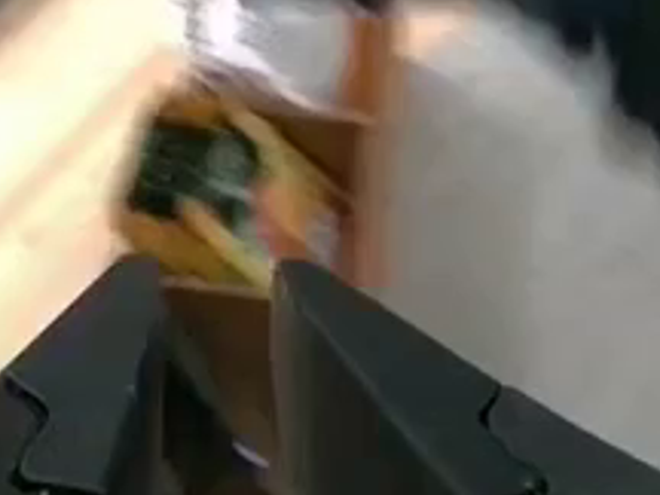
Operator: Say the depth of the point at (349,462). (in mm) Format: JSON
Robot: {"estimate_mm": 84}
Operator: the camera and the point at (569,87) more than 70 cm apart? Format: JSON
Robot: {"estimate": false}
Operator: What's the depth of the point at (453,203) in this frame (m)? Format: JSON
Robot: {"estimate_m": 0.400}
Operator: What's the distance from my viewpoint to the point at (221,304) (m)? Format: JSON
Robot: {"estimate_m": 0.313}
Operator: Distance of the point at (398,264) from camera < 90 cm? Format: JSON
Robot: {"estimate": true}
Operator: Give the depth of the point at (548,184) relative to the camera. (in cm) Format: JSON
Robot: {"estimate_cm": 40.6}
